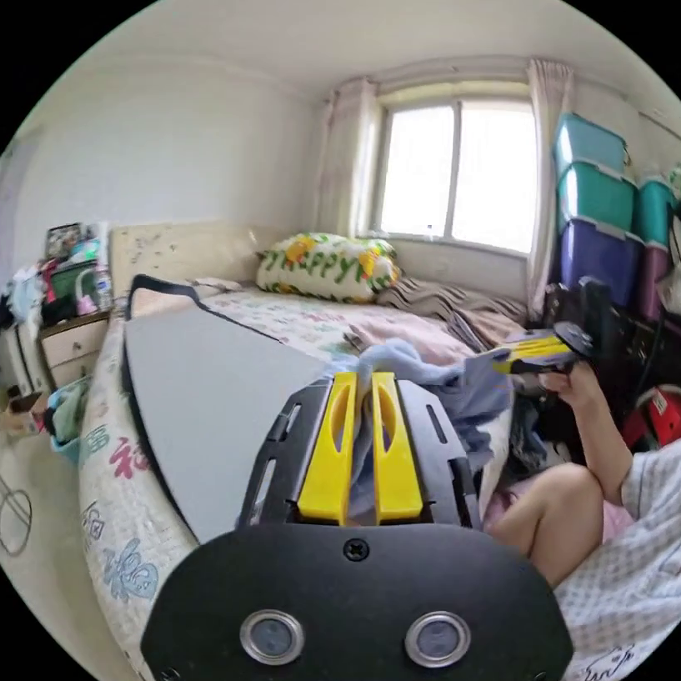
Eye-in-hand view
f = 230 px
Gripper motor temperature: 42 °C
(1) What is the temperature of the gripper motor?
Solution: The gripper motor is at 42 °C.
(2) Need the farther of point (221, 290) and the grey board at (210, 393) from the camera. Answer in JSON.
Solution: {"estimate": "point (221, 290)"}
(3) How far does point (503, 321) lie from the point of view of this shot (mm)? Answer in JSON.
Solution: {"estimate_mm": 815}
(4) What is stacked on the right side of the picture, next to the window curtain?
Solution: It is a stack of plastic storage bins in teal and dark blue.
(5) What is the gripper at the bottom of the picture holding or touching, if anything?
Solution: Its yellow fingers appear to be at a piece of blue-grey cloth.
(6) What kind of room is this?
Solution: A cluttered bedroom
